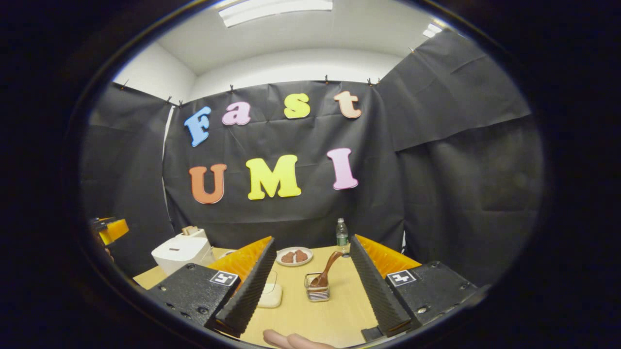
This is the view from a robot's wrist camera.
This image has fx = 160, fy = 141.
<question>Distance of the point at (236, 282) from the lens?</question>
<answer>About 62 mm</answer>
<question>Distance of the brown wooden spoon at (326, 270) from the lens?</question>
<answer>About 428 mm</answer>
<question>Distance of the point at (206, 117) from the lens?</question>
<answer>About 935 mm</answer>
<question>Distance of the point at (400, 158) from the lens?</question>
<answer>About 992 mm</answer>
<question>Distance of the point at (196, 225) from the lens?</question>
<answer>About 841 mm</answer>
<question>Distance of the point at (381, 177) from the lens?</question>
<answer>About 1011 mm</answer>
